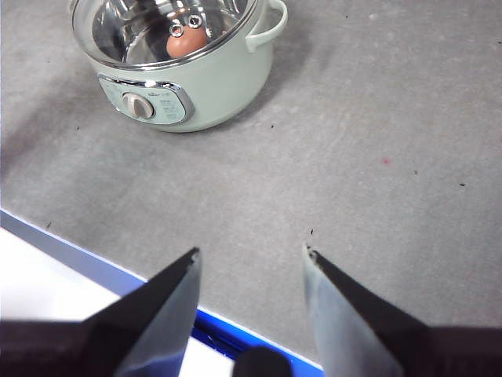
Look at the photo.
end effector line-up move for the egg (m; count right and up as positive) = [-0.087, 0.084]
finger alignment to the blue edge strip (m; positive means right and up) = [-0.044, -0.222]
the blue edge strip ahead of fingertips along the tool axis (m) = 0.204
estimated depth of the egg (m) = 0.479
